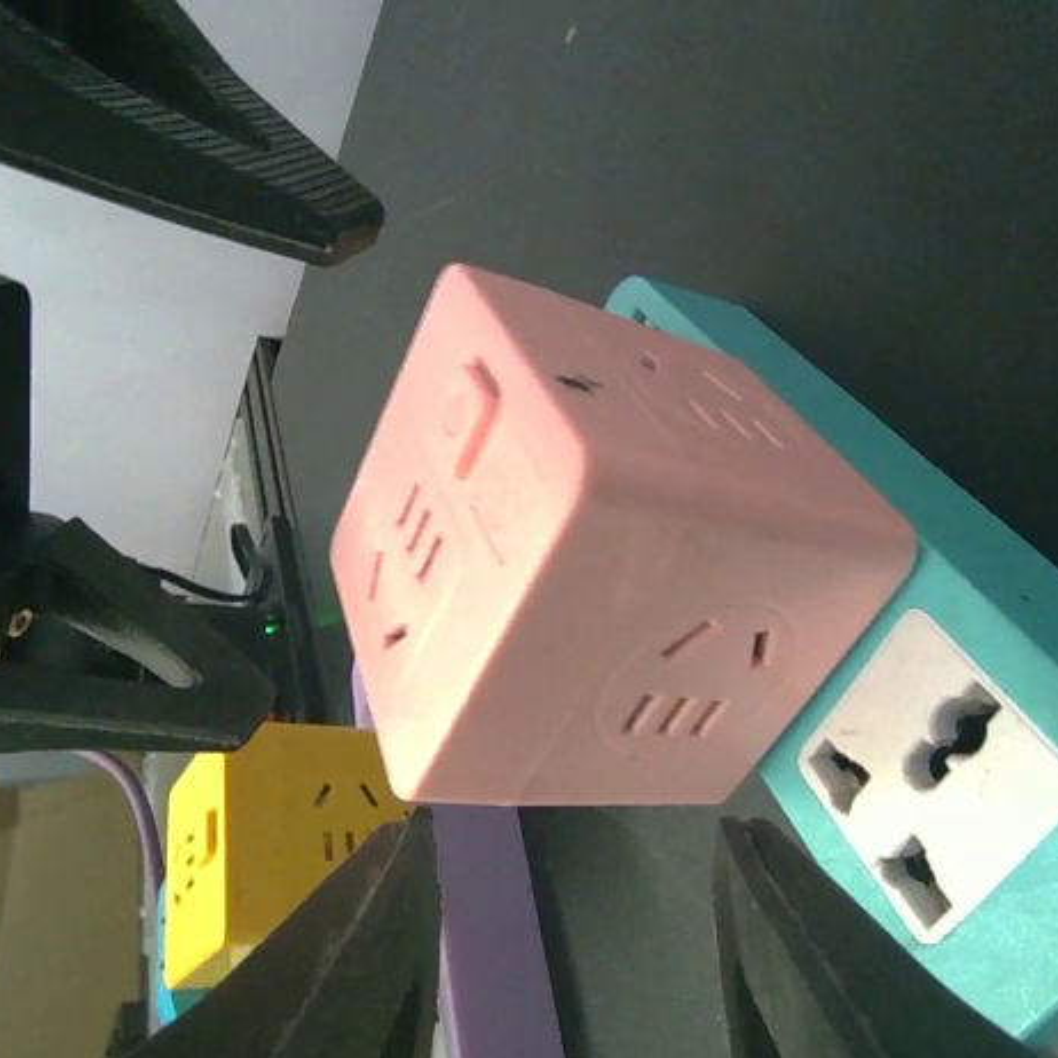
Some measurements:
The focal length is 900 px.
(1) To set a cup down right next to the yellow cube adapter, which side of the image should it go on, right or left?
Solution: left
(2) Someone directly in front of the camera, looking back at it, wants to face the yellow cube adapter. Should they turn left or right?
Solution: right
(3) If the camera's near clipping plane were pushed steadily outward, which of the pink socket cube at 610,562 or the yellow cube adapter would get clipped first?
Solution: the pink socket cube
